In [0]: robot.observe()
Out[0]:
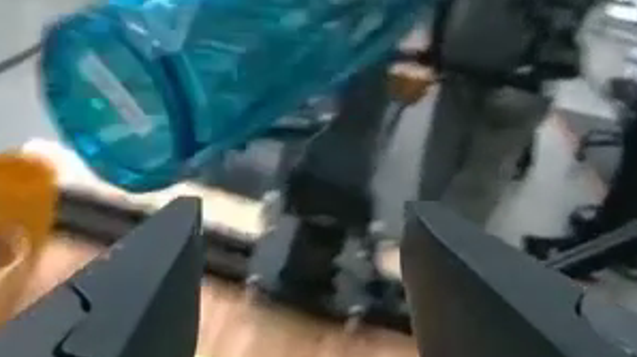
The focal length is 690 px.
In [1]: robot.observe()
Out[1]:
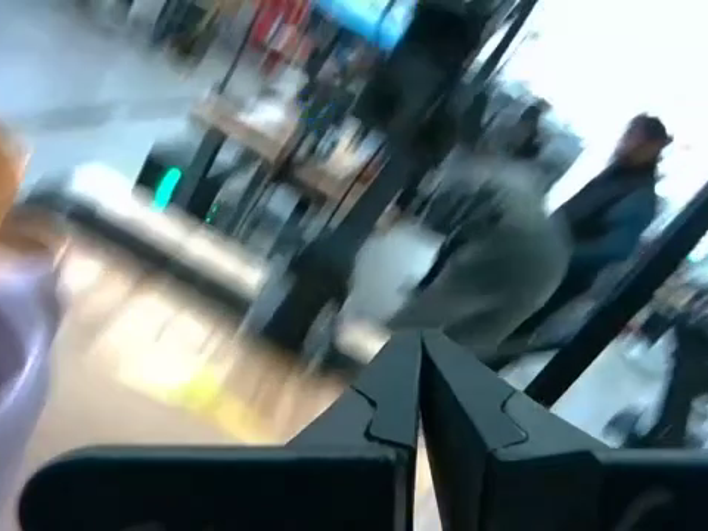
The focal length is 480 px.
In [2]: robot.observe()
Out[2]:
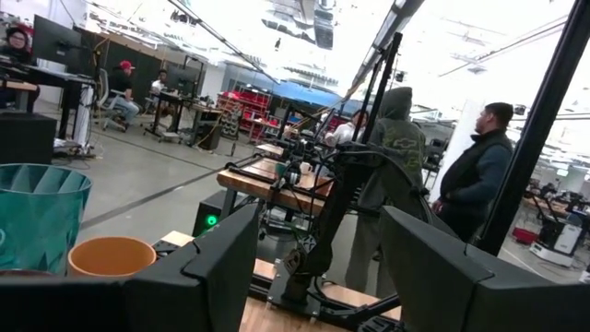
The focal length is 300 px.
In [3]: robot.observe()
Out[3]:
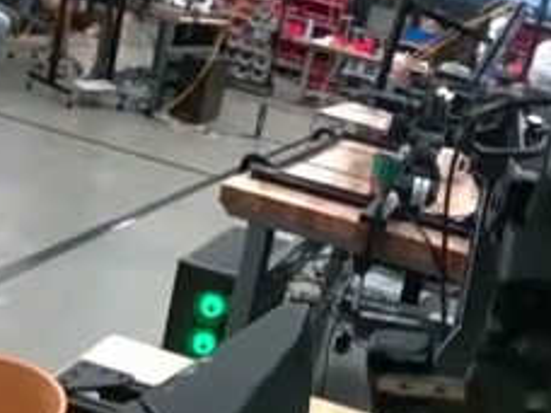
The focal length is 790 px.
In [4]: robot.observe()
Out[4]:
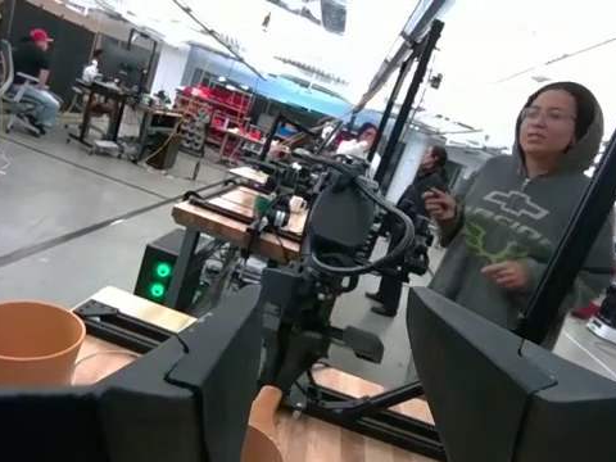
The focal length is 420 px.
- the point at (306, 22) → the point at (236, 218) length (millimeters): 4203
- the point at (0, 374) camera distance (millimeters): 274
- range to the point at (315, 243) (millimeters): 401
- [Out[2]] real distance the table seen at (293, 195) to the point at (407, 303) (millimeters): 1755
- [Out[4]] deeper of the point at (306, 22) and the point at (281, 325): point at (306, 22)
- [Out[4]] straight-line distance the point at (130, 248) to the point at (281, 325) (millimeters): 3249
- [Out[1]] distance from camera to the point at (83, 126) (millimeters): 3120
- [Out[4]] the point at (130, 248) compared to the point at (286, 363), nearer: point at (286, 363)
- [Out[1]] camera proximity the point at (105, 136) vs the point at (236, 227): point at (236, 227)
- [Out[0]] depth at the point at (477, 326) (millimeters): 81
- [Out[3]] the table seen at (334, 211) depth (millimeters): 1893
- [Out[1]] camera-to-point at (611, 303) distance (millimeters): 616
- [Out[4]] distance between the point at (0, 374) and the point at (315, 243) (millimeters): 263
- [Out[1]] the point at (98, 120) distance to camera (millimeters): 3303
